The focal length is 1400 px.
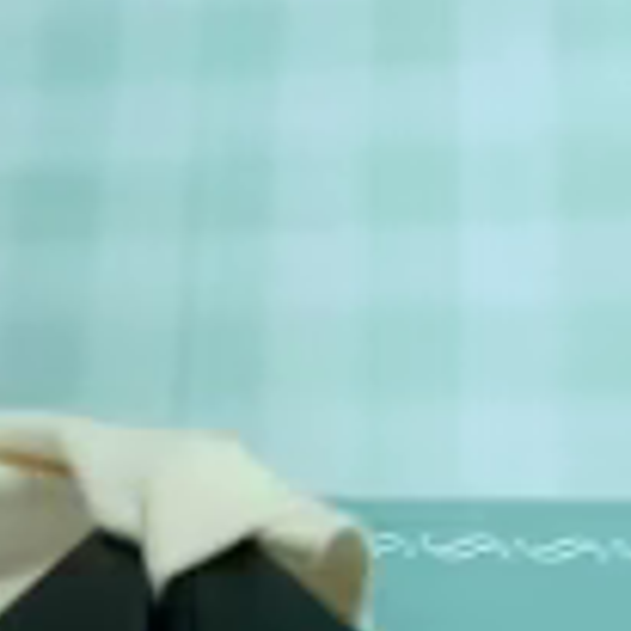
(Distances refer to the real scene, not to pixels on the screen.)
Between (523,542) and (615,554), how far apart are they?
3.3 cm

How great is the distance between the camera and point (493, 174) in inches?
23.71

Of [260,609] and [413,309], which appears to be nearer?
[260,609]

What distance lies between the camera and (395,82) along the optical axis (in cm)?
62.6

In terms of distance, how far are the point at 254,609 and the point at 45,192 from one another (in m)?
0.498

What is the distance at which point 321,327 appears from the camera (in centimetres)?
58.6

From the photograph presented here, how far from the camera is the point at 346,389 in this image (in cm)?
57.5

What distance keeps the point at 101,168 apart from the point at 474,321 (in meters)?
0.182

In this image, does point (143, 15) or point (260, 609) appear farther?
point (143, 15)

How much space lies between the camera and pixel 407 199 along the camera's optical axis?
0.603 metres

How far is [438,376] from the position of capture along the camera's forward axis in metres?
0.572

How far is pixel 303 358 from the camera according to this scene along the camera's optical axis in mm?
582

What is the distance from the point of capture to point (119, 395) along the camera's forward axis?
58.7 centimetres

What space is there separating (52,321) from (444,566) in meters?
0.195

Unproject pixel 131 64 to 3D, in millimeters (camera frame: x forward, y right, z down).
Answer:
(649, -86, -118)

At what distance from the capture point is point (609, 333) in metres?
0.569

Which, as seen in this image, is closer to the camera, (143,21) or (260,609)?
(260,609)

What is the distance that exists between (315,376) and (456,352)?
0.188ft

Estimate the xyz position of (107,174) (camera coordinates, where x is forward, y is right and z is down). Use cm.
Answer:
(62.7, -9.4, -6.4)

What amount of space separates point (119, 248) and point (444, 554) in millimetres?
191

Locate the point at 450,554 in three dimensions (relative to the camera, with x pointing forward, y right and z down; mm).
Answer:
(548, 50, 91)
